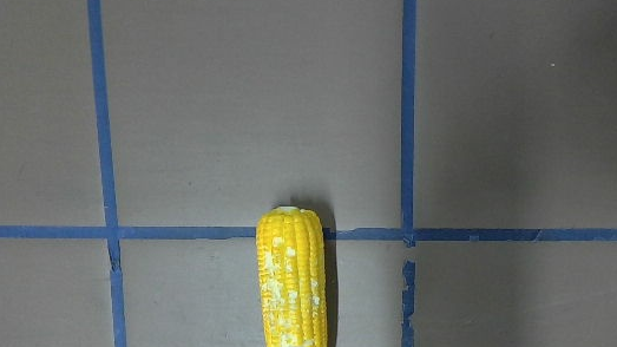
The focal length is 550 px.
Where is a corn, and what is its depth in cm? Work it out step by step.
Location: (294, 319)
Endpoints: (264, 322), (327, 318)
Size in the image = √((327 - 264)² + (322 - 318)²) = 63 px
Real size ≈ 4.8 cm
Distance from the camera = focal length · real size / size in the image = 550 · 4.8 / 63 = 41.9 cm
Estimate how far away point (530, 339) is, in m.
0.451
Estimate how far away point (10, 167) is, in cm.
43.4
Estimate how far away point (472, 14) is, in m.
0.411
